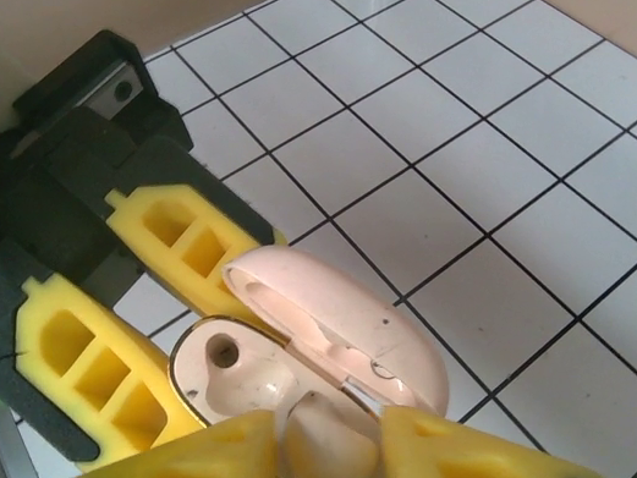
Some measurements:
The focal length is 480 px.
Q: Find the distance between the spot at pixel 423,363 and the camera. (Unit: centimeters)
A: 8.8 centimetres.
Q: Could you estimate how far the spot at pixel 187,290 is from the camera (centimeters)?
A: 11.2 centimetres.
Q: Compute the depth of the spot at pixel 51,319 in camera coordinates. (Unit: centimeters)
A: 10.2 centimetres.
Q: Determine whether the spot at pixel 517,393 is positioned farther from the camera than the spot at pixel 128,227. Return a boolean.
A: True
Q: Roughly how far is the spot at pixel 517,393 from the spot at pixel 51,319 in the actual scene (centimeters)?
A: 34.4 centimetres.
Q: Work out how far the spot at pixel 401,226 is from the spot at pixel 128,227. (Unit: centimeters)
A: 34.7 centimetres.
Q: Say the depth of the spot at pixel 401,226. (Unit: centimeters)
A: 43.6 centimetres.
